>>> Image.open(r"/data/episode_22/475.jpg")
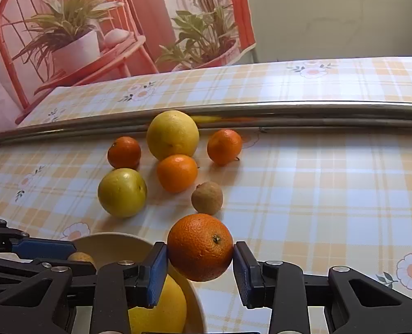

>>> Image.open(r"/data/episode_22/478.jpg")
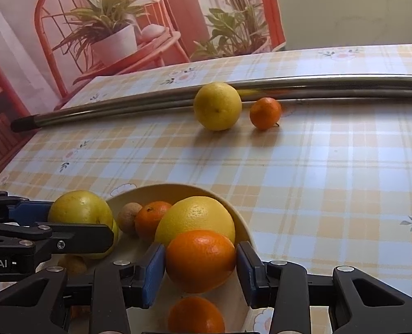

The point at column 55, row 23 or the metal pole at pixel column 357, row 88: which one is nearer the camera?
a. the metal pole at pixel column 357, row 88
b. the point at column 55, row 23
a
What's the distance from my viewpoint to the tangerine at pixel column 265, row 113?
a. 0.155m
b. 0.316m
b
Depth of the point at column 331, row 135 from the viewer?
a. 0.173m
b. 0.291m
b
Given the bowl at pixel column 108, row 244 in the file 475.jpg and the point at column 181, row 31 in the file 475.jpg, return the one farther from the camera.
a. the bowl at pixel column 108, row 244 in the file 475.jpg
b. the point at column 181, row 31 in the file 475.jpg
b
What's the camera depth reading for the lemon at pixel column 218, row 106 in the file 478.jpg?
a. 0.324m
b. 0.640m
a
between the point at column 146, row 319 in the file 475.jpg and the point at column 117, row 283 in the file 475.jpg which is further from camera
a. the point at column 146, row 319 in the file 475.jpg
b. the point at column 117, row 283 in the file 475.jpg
a
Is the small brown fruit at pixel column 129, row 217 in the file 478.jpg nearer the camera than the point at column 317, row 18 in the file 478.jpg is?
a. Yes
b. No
a
